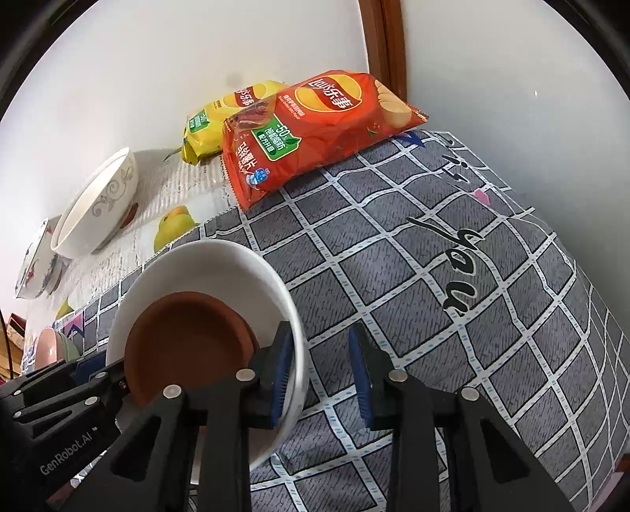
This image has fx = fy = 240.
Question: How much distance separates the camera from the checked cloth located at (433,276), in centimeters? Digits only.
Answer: 13.4

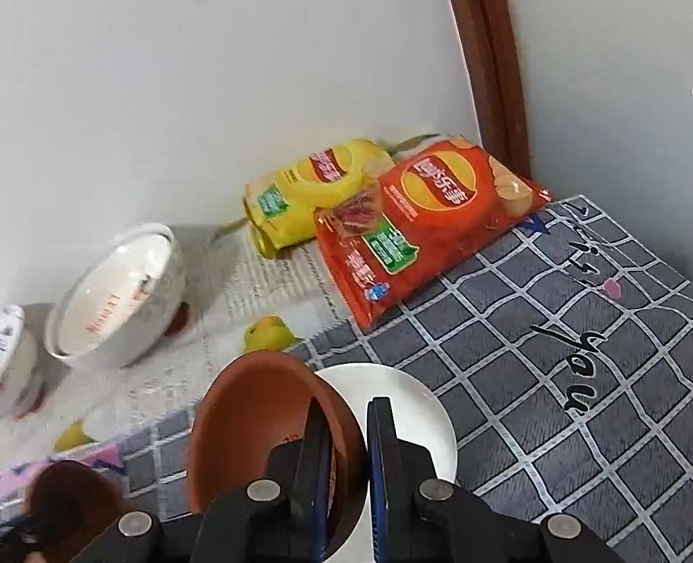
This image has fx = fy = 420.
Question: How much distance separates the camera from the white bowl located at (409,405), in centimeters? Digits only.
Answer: 22.6

